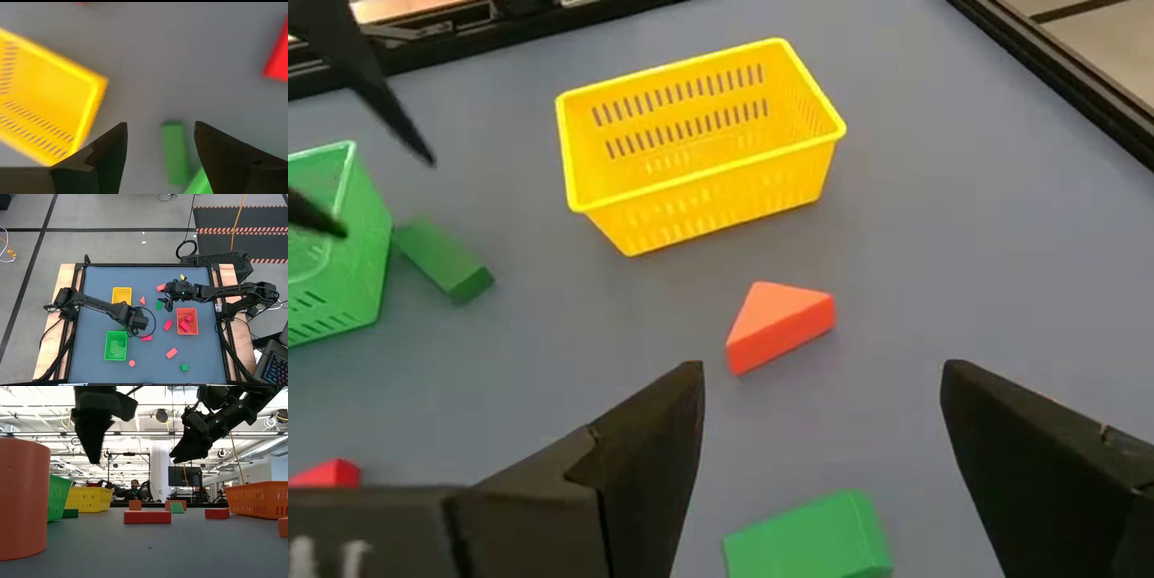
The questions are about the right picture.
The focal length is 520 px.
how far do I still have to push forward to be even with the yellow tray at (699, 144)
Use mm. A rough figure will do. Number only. 278
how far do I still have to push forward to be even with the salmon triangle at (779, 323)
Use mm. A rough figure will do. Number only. 130
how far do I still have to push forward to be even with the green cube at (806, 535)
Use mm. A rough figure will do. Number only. 61
